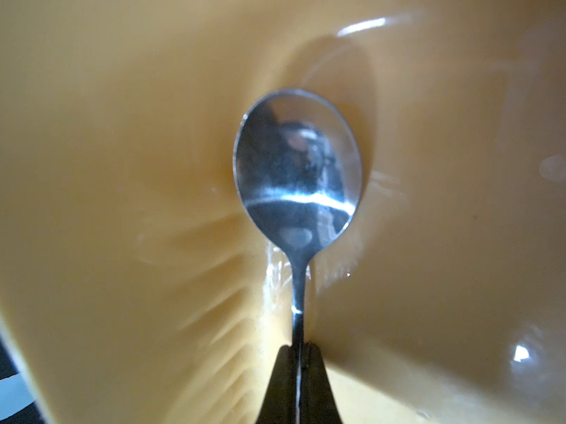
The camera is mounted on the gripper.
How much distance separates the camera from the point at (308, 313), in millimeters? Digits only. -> 82
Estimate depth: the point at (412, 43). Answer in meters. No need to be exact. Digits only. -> 0.05
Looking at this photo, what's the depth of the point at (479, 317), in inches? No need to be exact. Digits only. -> 2
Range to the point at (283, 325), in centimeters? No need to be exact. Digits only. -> 9
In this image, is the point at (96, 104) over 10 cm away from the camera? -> no
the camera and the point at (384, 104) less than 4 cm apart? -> no
